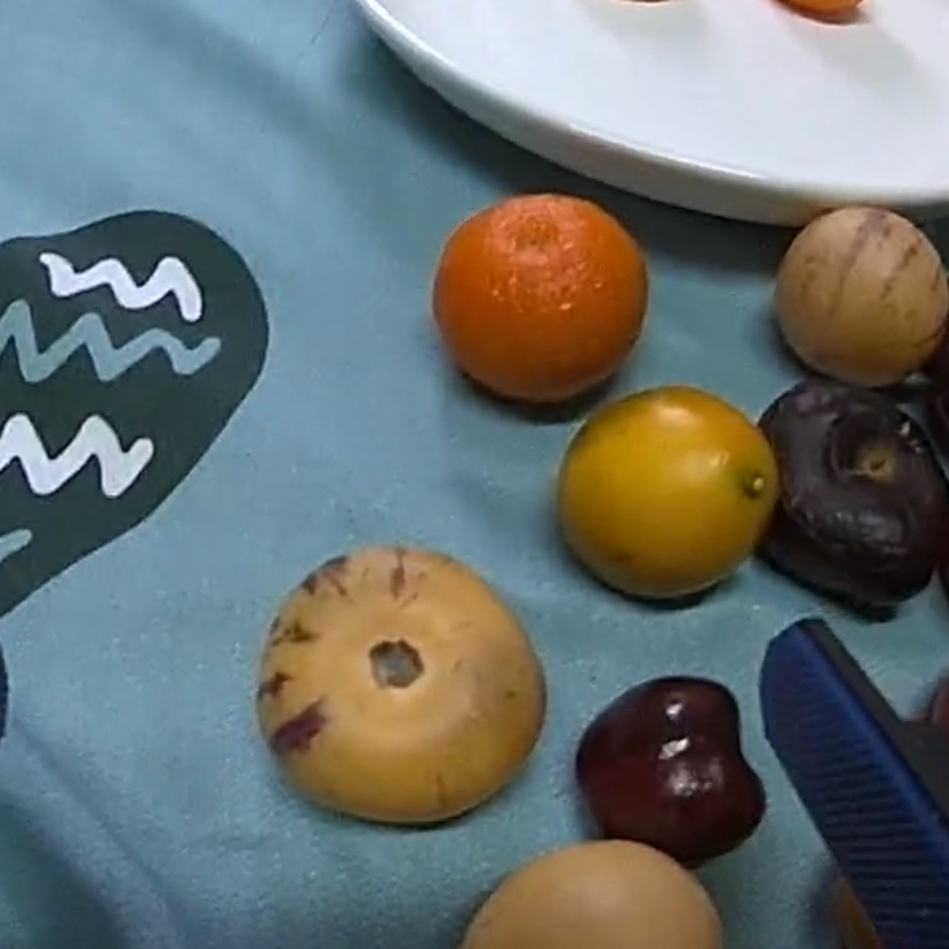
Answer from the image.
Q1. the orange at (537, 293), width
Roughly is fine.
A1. About 44 millimeters.

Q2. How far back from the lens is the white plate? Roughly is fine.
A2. Looks like 273 millimeters.

